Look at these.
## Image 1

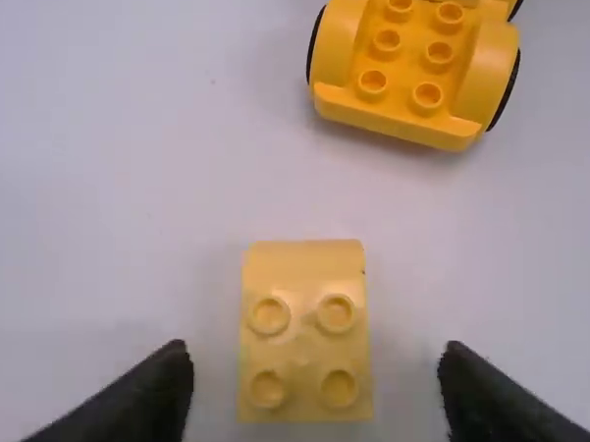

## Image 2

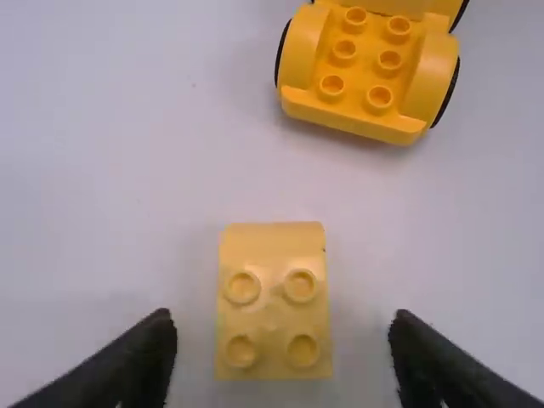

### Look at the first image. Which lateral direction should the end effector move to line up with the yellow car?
right

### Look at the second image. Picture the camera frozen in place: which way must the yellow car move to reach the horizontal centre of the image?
left

